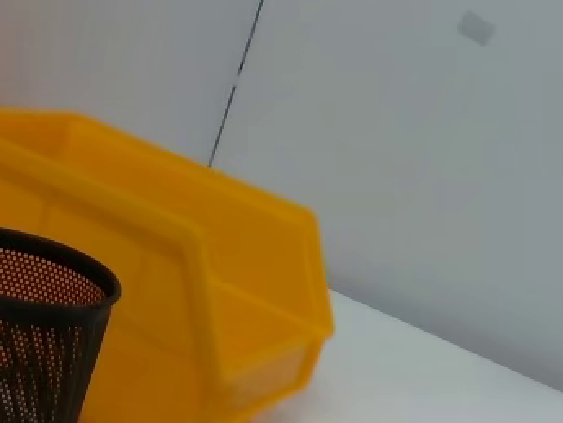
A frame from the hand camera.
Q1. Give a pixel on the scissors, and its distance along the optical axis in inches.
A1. I don't see the scissors anywhere in the frame.

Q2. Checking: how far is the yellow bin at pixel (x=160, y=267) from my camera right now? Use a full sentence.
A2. The camera is separated from the yellow bin at pixel (x=160, y=267) by 18.4 in.

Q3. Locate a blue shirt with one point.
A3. I can't see the blue shirt here.

